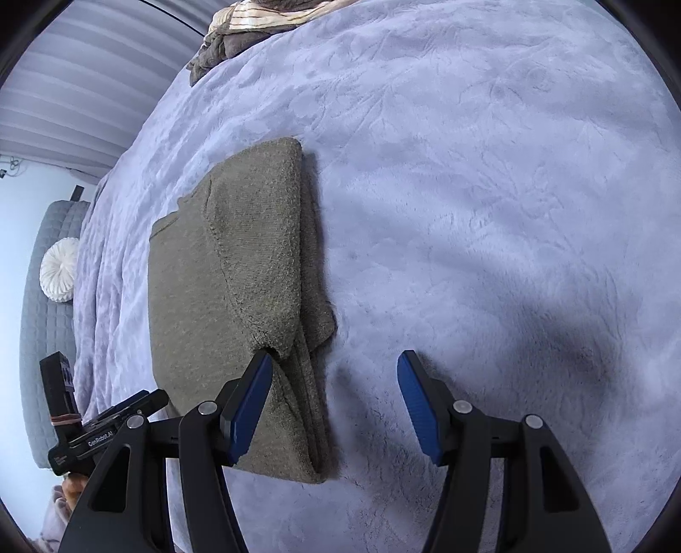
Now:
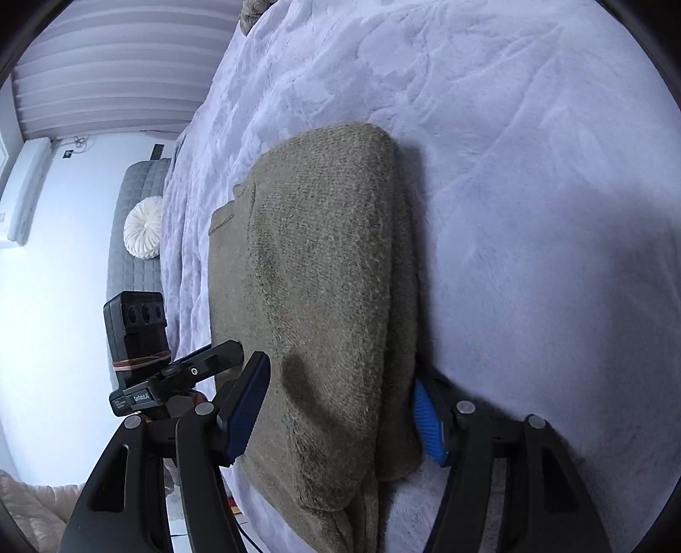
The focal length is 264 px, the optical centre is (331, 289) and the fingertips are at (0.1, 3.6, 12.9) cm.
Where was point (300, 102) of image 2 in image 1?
[247, 134]
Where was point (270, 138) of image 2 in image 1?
[218, 158]
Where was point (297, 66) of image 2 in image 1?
[244, 112]
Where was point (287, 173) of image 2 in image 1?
[240, 165]
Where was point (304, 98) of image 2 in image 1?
[250, 130]
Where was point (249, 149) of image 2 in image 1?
[197, 170]
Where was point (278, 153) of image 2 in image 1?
[232, 158]
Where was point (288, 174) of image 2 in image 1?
[241, 165]
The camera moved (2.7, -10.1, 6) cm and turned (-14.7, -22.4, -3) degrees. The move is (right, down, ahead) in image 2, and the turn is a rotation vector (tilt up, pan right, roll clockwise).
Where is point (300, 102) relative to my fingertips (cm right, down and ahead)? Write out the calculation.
In image 1: (247, 134)
Lens distortion: too large to triangulate
Depth by eye ≈ 14.1 cm
Right of the camera ≈ -2.1 cm
Down from the camera ≈ -12.3 cm
From the fingertips = (right, down, depth) − fingertips = (-2.1, -12.3, 14.1) − (0.1, 3.6, 12.9) = (-2.2, -15.9, 1.2) cm
Between the fingers? no
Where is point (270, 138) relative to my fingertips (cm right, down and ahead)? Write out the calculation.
In image 1: (218, 158)
Lens distortion: too large to triangulate
Depth by eye ≈ 18.5 cm
Right of the camera ≈ -5.0 cm
Down from the camera ≈ -12.3 cm
From the fingertips = (right, down, depth) − fingertips = (-5.0, -12.3, 18.5) − (0.1, 3.6, 12.9) = (-5.1, -15.9, 5.6) cm
Between the fingers? no
